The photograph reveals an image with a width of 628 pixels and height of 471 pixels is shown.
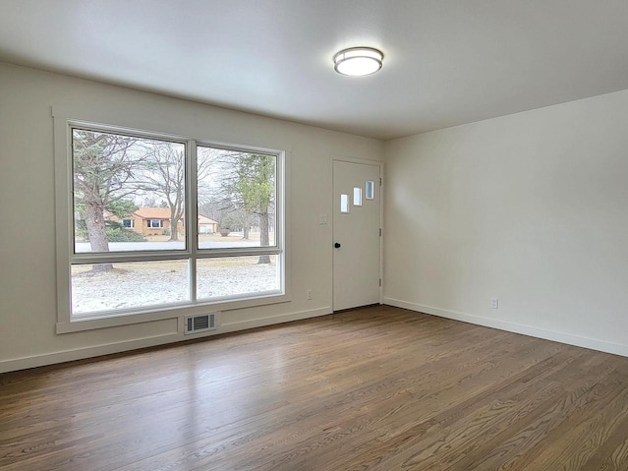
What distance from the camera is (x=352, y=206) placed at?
214 inches

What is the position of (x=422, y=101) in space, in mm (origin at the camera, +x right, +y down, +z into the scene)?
(1137, -1406, 3879)

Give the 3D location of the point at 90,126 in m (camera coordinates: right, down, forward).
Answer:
(-2.08, -1.02, 3.45)

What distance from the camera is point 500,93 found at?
11.9 ft

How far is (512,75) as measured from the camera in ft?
10.4

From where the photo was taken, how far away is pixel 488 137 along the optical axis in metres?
4.47

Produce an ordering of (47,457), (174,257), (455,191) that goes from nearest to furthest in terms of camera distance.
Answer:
1. (47,457)
2. (174,257)
3. (455,191)

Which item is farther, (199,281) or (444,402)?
(199,281)

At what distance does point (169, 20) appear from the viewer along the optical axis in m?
2.34

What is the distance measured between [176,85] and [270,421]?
301cm

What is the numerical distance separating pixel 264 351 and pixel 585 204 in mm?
3540

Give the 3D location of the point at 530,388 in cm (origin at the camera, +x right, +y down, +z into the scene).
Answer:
(164, 116, 279)

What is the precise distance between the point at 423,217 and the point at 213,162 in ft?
9.68

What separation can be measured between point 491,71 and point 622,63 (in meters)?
0.97

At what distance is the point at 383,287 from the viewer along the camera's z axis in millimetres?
5822

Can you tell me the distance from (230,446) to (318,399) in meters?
0.75

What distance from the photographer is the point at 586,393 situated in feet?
8.91

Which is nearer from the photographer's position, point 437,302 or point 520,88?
point 520,88

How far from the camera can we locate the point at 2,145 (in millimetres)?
3026

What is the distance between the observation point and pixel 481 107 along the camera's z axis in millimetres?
4054

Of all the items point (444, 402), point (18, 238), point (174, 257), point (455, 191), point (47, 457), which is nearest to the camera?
point (47, 457)

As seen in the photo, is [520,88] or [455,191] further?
[455,191]

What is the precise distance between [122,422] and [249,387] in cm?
86
